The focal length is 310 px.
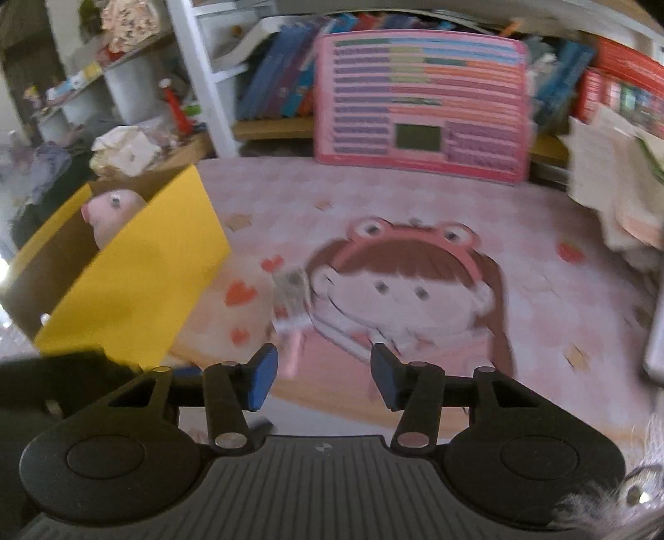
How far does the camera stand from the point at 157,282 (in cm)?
24.8

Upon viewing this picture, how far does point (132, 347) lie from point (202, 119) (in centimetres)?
56.4

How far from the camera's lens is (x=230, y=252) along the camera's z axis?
1.143 feet

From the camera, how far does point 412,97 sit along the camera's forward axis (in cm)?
37.0

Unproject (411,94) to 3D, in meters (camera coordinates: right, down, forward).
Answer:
(0.126, -0.256, 0.368)

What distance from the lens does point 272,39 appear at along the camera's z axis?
0.44 meters

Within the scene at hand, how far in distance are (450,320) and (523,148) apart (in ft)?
0.94

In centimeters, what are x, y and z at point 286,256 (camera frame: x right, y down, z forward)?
(-3.9, -2.2, 33.2)

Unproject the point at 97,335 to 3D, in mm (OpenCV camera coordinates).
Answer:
(-173, 45, 190)

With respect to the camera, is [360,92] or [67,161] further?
[67,161]

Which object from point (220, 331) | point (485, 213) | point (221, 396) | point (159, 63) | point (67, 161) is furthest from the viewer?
point (159, 63)

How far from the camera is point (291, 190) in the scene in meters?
0.43

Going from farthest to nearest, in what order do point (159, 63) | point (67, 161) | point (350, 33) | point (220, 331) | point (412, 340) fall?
point (159, 63) → point (67, 161) → point (350, 33) → point (220, 331) → point (412, 340)

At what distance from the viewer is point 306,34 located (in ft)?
1.35

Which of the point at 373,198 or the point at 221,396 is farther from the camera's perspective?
the point at 373,198

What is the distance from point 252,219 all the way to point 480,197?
11.74 inches

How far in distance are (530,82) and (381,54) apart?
237 mm

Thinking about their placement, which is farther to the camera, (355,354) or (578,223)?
(578,223)

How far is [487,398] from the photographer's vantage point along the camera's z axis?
0.07 m

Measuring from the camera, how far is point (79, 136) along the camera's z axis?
53.2 cm

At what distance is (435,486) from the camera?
4.3cm

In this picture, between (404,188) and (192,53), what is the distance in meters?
0.44

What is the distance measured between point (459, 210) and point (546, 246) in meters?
0.12
